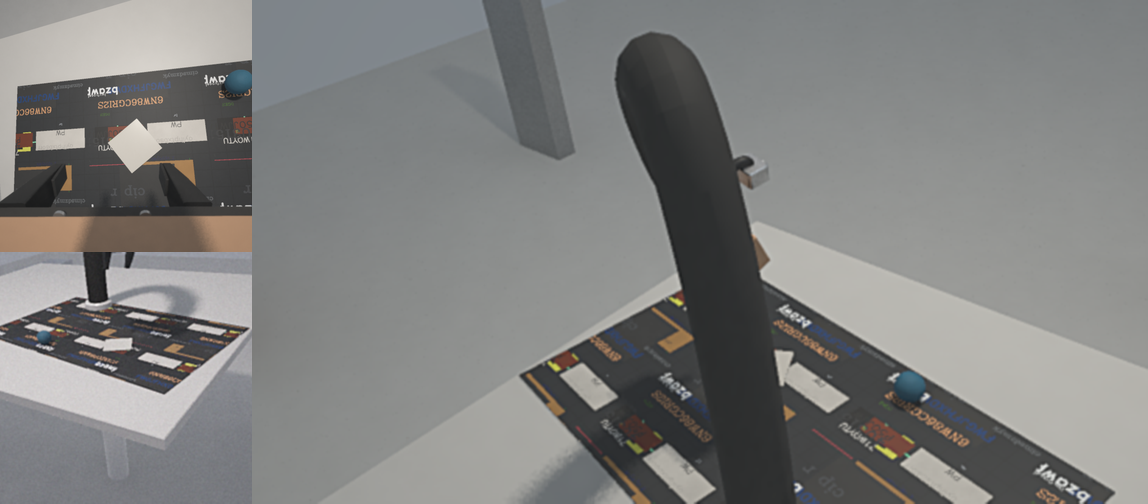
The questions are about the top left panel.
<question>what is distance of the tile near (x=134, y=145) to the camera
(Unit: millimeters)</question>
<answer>304</answer>
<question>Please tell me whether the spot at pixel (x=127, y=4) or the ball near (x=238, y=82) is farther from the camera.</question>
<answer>spot at pixel (x=127, y=4)</answer>
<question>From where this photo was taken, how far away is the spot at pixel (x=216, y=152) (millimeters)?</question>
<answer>286</answer>
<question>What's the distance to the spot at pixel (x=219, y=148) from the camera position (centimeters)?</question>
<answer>28.6</answer>
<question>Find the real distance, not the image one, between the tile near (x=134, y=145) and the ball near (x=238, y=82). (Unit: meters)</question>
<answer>0.198</answer>
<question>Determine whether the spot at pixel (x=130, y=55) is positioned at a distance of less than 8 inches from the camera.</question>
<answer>nope</answer>
